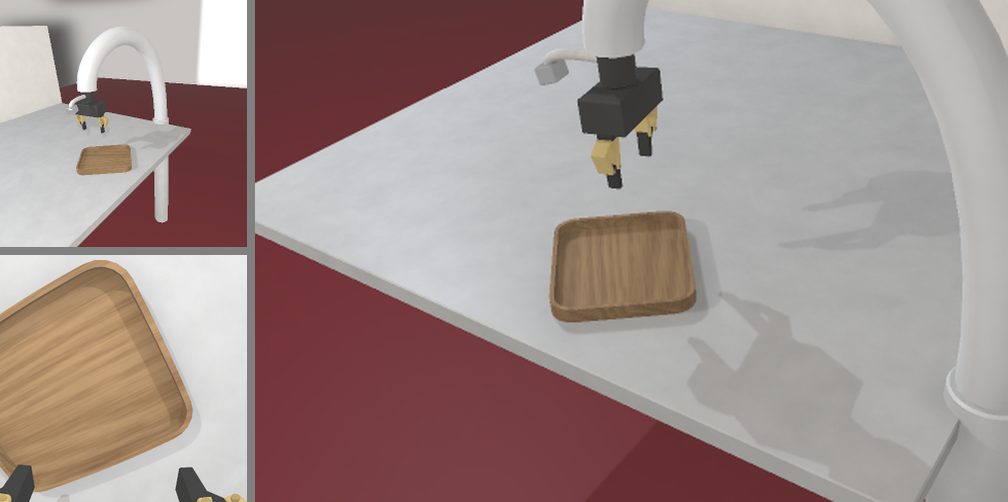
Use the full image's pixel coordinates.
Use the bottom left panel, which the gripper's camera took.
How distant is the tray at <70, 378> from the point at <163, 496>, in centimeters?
~19.1 cm

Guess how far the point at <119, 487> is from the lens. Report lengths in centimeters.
The depth is 29.8 cm.

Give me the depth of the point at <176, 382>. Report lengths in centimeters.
Around 23.7 cm.

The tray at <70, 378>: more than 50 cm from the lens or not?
no

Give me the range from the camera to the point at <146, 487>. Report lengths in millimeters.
It's 301 mm away.

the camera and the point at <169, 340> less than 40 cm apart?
yes

